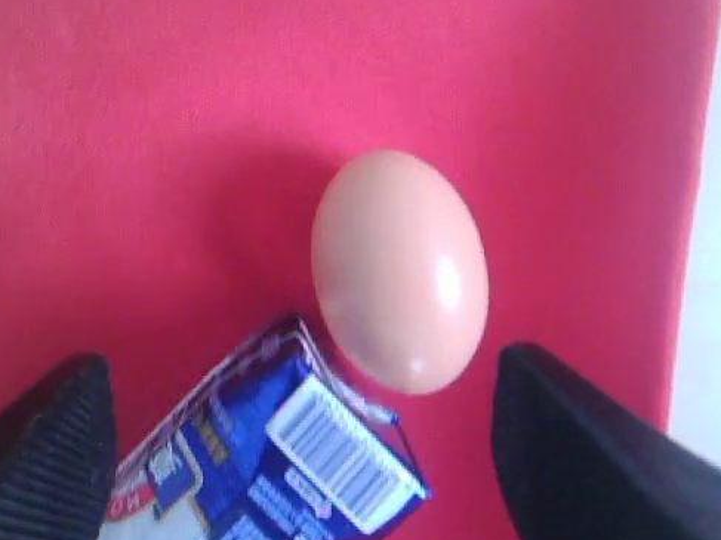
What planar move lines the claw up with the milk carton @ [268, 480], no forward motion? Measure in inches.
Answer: left: 0.3, then down: 1.4
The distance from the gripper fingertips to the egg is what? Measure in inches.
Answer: 1.9
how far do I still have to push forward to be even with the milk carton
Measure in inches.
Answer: 0.9
